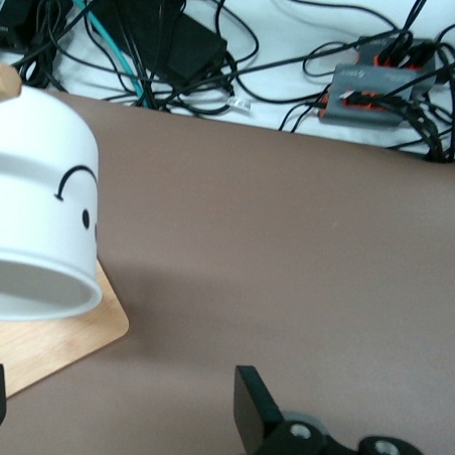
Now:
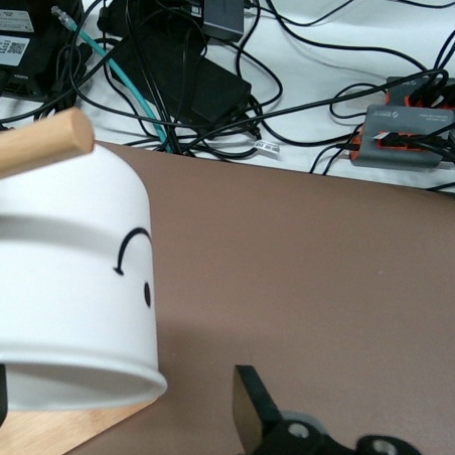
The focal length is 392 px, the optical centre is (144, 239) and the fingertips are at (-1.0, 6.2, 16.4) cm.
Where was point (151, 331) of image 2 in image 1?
[88, 247]
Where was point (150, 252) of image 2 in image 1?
[94, 187]
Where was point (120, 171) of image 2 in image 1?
[64, 116]
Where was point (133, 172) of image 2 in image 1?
[78, 117]
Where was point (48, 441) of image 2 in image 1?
[28, 367]
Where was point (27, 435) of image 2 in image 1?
[10, 361]
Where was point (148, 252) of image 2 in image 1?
[91, 186]
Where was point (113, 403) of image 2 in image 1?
[64, 313]
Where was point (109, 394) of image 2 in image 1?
[59, 304]
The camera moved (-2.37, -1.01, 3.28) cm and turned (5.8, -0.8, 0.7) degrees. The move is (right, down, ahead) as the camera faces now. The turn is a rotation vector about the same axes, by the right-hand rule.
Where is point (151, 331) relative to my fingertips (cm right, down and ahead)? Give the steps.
Match in image 1: (88, 247)
Lens distortion: small
Without the rotation = (88, 247) rotated by (-5.8, 0.8, -0.7) degrees = (94, 288)
Disparity in x = 94 - 151 = -57 px
Pixels from centre = 94 - 144 = -50 px
Depth = (focal length * move right - pixels from centre * move ahead) / disparity = (392 * (-2.37) - (-50) * 3.28) / (-57) = (-929.04 - (-164)) / (-57) = -765.04 / (-57) = 13.4 cm
Right of the camera = (x - centre x) * depth / focal length = (151 - 144) * 13.4 / 392 = 0.2 cm
Down from the camera = (y - centre y) * depth / focal length = (331 - 239) * 13.4 / 392 = 3.1 cm
Offset = (right, down, depth) - fingertips = (0.2, 3.1, 13.4) - (-1.0, 6.2, 16.4) = (1.2, -3.1, -3.0) cm
Between the fingers? no
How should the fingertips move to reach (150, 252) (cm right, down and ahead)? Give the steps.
Match in image 1: (94, 187)
Lens distortion: small
Without the rotation = (94, 187) rotated by (-5.8, 0.8, -0.7) degrees = (100, 228)
Disparity in x = 100 - 150 = -50 px
Pixels from centre = 100 - 144 = -44 px
Depth = (focal length * move right - pixels from centre * move ahead) / disparity = (392 * (-2.37) - (-44) * 3.28) / (-50) = (-929.04 - (-144.32)) / (-50) = -784.72 / (-50) = 15.7 cm
Right of the camera = (x - centre x) * depth / focal length = (150 - 144) * 15.7 / 392 = 0.2 cm
Down from the camera = (y - centre y) * depth / focal length = (252 - 239) * 15.7 / 392 = 0.5 cm
Offset = (right, down, depth) - fingertips = (0.2, 0.5, 15.7) - (-1.0, 6.2, 16.4) = (1.2, -5.7, -0.7) cm
Between the fingers? no
